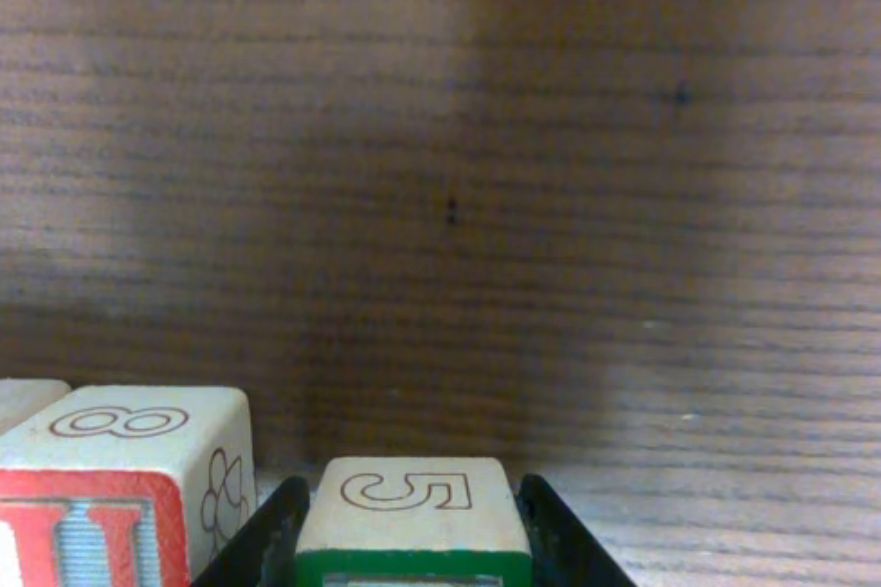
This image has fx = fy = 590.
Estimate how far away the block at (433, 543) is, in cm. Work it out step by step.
Actual size ≈ 2.8 cm
Edges: (298, 543), (526, 543)
Size in pixels = 526 - 298 = 228 px
Depth = focal length · actual size / size in pixels = 590 · 2.8 / 228 = 7.2 cm
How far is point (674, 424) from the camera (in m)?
0.10
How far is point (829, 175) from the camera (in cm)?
9.0
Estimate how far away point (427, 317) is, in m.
0.10
